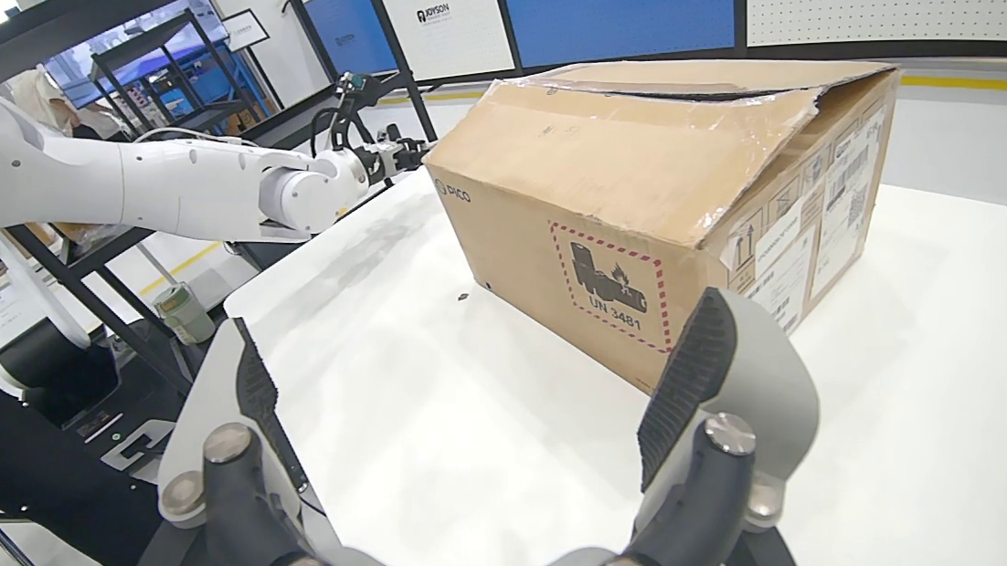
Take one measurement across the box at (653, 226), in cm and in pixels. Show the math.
Physical size ≈ 36.4 cm
Edge pixels: (453, 226), (867, 226)
Apparent size = 867 − 453 = 414 px
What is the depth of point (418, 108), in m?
1.07
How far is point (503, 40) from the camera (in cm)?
290.8
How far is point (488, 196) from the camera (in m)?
0.37
